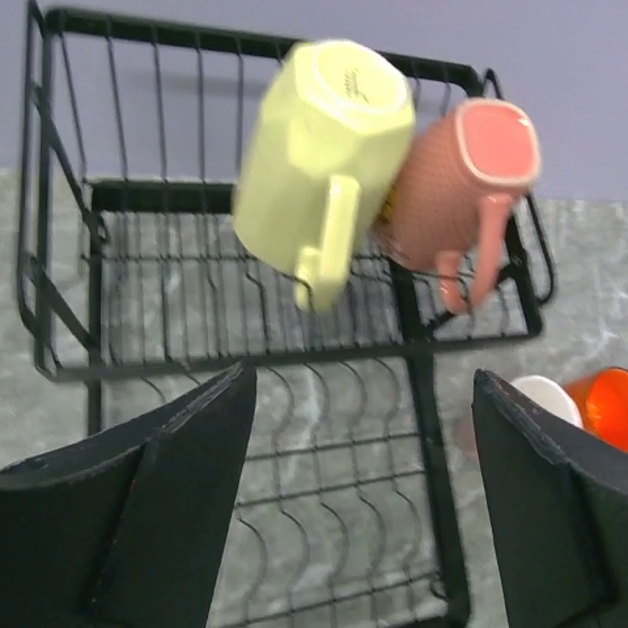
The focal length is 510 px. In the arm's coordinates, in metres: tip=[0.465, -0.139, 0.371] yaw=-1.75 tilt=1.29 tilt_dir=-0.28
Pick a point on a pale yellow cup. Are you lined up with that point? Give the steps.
Pale yellow cup: at (335, 124)
Where the gripper would land if it went straight down: (248, 479)
Gap right in the picture ~ -0.007 m (measured in the arm's xy plane; from this camera angle, the point appears right of the landing spot)
Gap up in the picture ~ 0.124 m
Picture right, in the arm's axes = (cos(yaw), sin(yaw)) = (cos(-1.75), sin(-1.75)) = (-0.178, -0.984)
Picture up, in the arm's axes = (-sin(yaw), cos(yaw)) = (0.984, -0.178)
Move = gap right * picture right + gap up * picture up = -0.007 * (-0.178, -0.984) + 0.124 * (0.984, -0.178) = (0.123, -0.015) m
New position = tip + move = (0.465, -0.139) + (0.123, -0.015) = (0.588, -0.154) m
Distance to move = sqrt(0.123**2 + (-0.015)**2) = 0.124 m
Lined up (within 0.02 m)? 0.124 >= 0.02, so no
